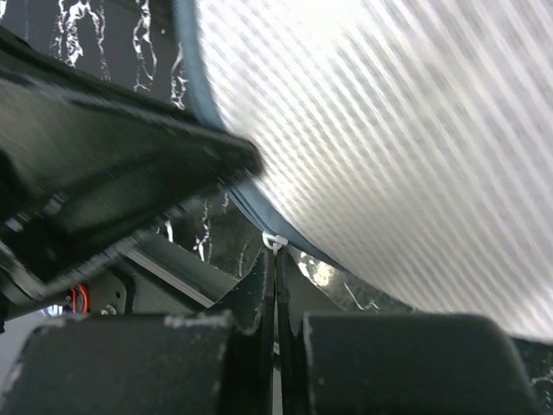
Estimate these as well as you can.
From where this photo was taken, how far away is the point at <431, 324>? 3.3 centimeters
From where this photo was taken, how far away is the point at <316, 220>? 12.8 centimeters
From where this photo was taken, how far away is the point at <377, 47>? 9.8 centimeters
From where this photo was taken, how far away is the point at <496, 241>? 10.3 centimeters
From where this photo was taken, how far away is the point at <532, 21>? 8.2 centimeters
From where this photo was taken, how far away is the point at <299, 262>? 20.5 centimeters
